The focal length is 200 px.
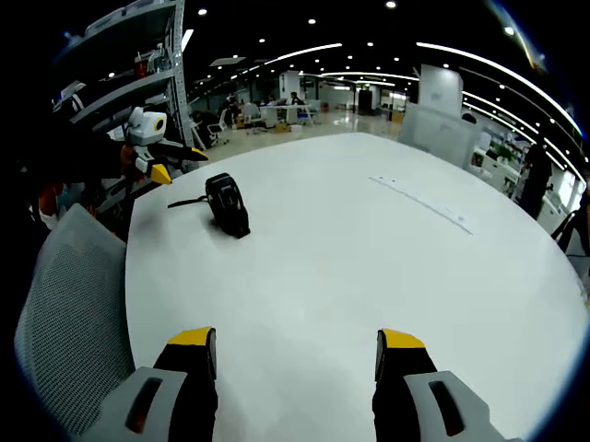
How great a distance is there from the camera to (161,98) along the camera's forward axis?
1219 millimetres

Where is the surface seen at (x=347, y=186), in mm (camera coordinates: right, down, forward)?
(113, -111, 429)

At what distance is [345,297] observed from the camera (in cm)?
21.7

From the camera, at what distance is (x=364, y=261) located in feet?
0.851

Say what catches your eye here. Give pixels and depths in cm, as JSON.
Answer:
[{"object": "tape measure", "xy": [227, 203], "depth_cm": 27.9}]

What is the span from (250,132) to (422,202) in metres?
4.468

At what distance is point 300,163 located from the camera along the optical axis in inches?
21.56

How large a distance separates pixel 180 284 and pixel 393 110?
250.99 inches

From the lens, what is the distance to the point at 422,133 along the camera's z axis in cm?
81.2

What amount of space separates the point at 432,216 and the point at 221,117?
13.717 feet

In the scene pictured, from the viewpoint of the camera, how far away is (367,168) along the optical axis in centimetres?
52.4

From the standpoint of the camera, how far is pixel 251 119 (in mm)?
4057

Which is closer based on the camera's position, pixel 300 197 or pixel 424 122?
pixel 300 197

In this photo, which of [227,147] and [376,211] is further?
[227,147]

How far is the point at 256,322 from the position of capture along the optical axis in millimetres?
196

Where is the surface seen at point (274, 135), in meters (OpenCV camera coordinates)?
(-0.476, -2.008, 3.580)

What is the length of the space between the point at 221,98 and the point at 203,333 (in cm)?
626.0

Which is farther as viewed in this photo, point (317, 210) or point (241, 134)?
point (241, 134)
